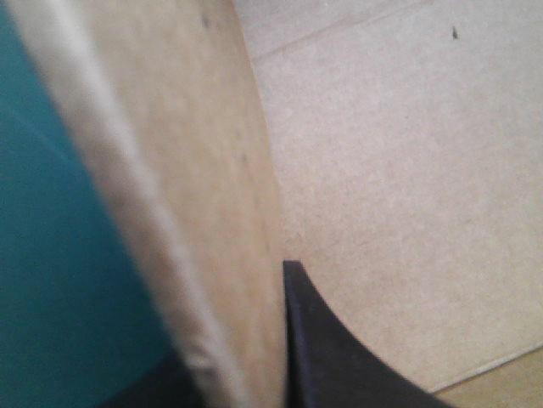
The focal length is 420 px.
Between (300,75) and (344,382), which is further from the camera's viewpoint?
(300,75)

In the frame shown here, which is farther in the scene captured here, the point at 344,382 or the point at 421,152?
the point at 421,152

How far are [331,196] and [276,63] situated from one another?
57 mm

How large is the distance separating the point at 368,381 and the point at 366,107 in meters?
0.123

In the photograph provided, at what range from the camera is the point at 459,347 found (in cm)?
18.0

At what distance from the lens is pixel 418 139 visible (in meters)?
0.172

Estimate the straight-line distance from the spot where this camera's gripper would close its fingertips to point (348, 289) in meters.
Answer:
0.065

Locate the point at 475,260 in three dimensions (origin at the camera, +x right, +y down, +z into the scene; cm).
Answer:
(8.8, 3.3, 18.0)

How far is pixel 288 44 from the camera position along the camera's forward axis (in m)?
0.163

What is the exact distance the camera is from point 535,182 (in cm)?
17.9

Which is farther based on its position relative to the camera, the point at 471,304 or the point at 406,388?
the point at 471,304

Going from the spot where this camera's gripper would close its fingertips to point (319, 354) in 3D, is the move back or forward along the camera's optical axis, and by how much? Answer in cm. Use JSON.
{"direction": "back", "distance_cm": 4.7}

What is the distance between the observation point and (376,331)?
0.170 m

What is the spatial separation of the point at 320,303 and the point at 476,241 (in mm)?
116

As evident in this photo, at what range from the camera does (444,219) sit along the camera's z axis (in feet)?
0.579

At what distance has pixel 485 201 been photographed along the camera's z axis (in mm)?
177

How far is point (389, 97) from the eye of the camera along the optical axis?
0.169m

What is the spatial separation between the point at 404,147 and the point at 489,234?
0.174ft

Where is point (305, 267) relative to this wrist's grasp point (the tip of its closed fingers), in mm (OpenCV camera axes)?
(14, 3, 53)

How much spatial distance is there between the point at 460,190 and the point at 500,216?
21 mm

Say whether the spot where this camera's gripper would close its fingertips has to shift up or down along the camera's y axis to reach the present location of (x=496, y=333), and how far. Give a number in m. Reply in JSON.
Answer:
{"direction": "down", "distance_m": 0.034}

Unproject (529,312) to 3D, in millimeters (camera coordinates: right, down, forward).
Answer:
(113, 56, 184)

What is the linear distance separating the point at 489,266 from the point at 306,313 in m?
0.127

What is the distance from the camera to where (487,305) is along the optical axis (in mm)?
182

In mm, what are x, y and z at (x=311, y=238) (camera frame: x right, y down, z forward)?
(18, 23, 172)
